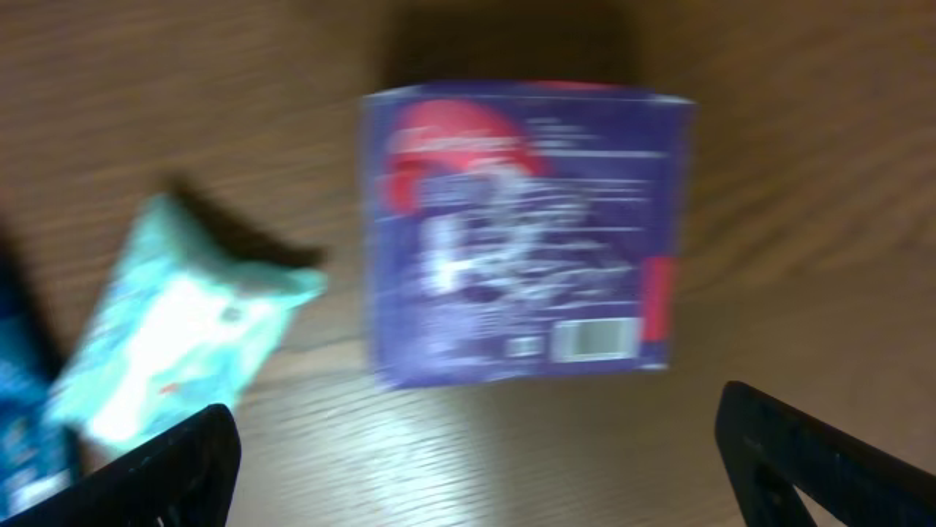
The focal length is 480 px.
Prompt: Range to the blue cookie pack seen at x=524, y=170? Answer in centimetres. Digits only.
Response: 18

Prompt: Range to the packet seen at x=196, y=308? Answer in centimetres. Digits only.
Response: 20

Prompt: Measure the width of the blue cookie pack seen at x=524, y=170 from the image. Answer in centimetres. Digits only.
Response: 12

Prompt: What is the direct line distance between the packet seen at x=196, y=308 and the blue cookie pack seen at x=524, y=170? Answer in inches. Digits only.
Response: 6

